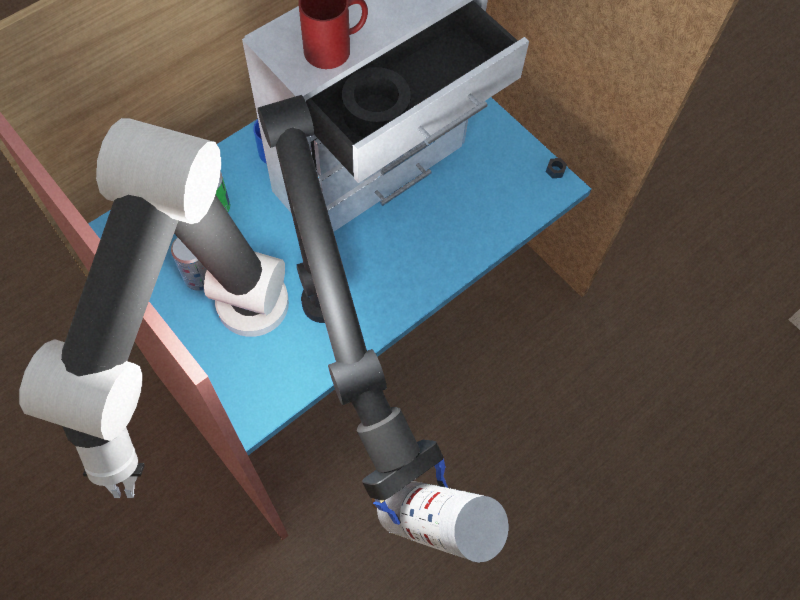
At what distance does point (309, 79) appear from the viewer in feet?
4.37

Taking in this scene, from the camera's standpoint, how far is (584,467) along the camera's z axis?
7.690ft

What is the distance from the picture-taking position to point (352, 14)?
139.5 centimetres

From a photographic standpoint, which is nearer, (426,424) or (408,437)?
(408,437)

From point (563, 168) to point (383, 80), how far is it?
0.54m

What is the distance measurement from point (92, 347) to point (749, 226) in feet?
7.43

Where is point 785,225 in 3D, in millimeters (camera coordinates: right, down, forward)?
(1258, -243, 2714)

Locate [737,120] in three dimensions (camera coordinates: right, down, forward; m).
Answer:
(1.175, -0.625, 2.896)

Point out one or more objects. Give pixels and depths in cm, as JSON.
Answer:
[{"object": "bottle", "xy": [448, 520], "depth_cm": 112.9}, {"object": "mug", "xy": [329, 34], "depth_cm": 127.4}]

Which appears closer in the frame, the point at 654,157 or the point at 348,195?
the point at 348,195

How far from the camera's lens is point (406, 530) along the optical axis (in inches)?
48.76

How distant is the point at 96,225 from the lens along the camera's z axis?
172.1 cm

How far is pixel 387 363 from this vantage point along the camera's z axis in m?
2.46

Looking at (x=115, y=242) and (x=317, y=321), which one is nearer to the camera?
(x=115, y=242)

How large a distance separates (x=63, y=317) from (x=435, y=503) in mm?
1711

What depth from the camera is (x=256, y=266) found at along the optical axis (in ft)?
4.78

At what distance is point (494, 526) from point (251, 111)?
1412 millimetres

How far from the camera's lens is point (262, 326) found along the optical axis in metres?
1.59
